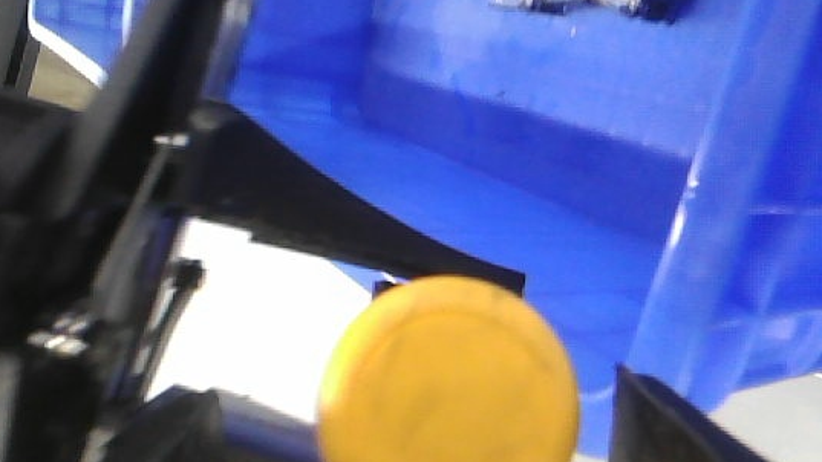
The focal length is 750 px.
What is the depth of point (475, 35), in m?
0.464
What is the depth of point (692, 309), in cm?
15.9
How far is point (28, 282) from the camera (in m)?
0.129
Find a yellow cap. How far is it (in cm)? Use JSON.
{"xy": [447, 433], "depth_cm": 10.6}
